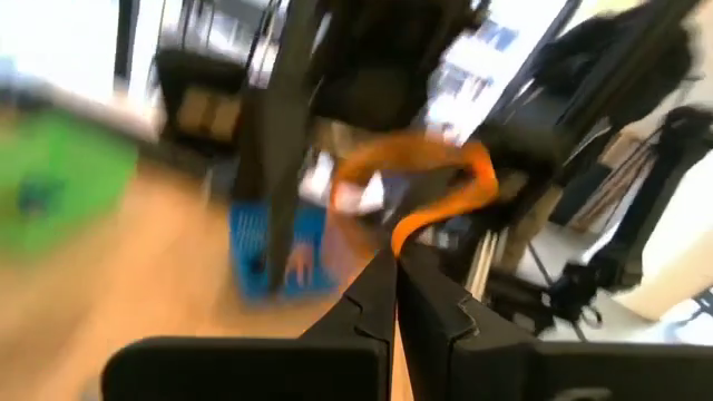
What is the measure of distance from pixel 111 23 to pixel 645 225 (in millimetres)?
2523

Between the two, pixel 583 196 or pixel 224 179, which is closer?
pixel 224 179

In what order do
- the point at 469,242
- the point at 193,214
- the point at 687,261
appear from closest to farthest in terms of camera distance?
the point at 193,214 → the point at 469,242 → the point at 687,261

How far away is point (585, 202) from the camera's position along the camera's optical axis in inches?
129.70

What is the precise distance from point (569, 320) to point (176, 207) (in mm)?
696

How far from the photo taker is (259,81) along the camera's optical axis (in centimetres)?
15.1

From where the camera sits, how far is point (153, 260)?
0.41 metres

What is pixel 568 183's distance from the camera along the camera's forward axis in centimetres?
154.0

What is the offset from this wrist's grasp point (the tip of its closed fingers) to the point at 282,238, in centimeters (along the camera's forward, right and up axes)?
(1.6, -3.7, 0.7)

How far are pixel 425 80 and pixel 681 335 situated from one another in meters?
3.75

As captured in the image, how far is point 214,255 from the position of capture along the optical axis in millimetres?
453

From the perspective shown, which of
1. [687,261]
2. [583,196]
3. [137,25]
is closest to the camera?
[137,25]

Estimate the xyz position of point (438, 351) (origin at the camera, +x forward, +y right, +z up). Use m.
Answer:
(0.066, 0.014, -0.027)

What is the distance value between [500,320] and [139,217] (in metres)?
0.49

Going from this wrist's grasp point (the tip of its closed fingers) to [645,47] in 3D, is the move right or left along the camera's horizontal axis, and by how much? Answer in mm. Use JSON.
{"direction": "right", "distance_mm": 318}

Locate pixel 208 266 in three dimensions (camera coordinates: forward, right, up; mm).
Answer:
(435, -183, -76)

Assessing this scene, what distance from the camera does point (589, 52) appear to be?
1.40m

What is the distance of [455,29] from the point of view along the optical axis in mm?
153

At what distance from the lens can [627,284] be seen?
60.9 centimetres

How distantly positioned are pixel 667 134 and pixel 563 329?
0.40 meters

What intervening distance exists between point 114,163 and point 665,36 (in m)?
0.66

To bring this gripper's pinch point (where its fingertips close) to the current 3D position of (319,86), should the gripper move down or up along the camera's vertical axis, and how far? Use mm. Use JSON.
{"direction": "up", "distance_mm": 75}

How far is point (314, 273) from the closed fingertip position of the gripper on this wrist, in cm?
35.6

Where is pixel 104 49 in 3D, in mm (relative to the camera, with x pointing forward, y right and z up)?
(2035, -1460, 883)

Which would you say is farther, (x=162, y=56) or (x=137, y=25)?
(x=137, y=25)

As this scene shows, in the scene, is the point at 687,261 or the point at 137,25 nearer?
the point at 137,25

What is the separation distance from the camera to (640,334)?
2540mm
